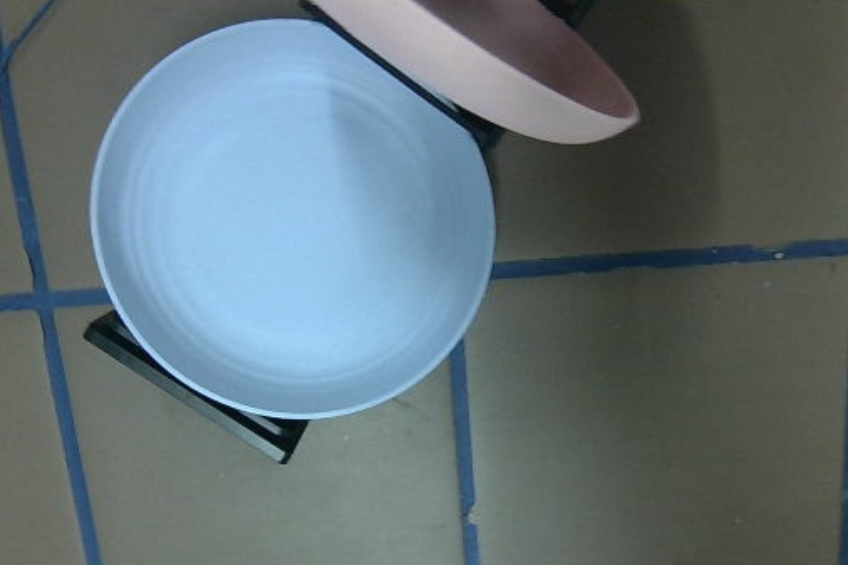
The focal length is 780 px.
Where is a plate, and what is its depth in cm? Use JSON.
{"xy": [292, 222], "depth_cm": 42.9}
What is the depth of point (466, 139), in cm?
40.6
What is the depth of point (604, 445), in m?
0.484
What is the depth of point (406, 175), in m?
0.427
